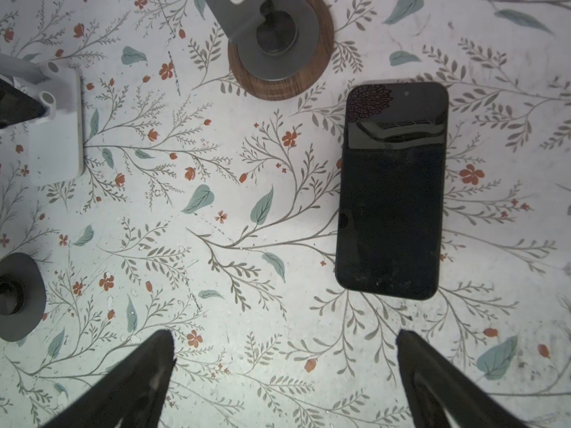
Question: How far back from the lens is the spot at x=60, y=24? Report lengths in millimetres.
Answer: Roughly 264 mm from the viewpoint.

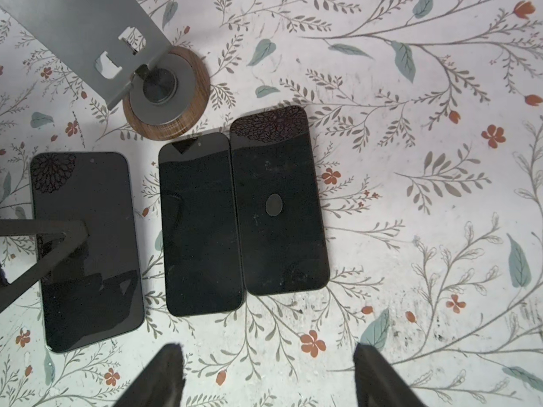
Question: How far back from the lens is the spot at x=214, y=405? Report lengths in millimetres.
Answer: Roughly 237 mm from the viewpoint.

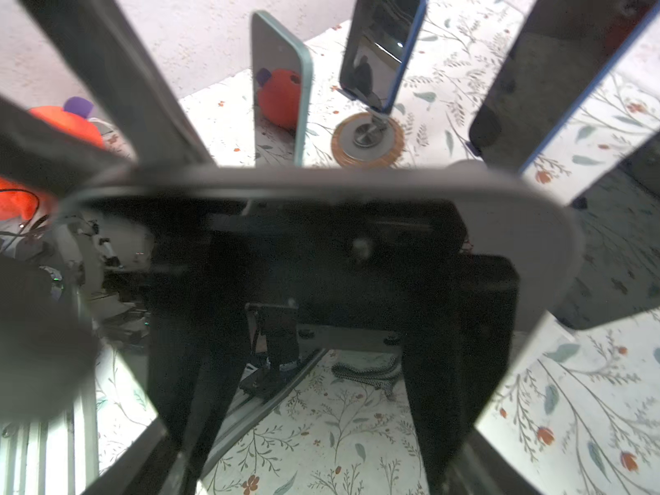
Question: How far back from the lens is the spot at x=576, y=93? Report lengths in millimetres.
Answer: Roughly 185 mm from the viewpoint.

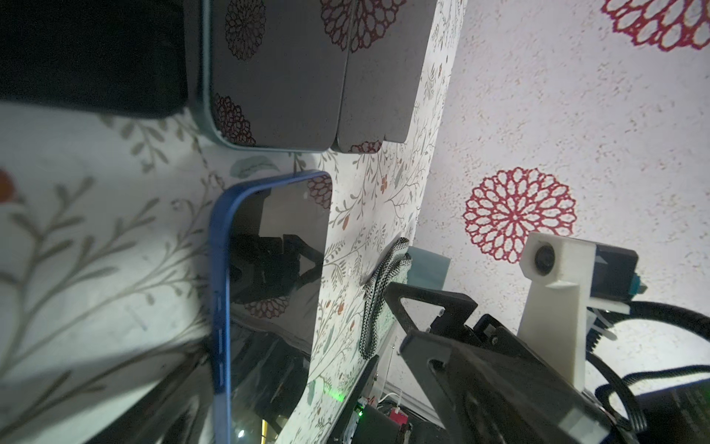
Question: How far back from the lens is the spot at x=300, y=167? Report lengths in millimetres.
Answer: Roughly 121 mm from the viewpoint.

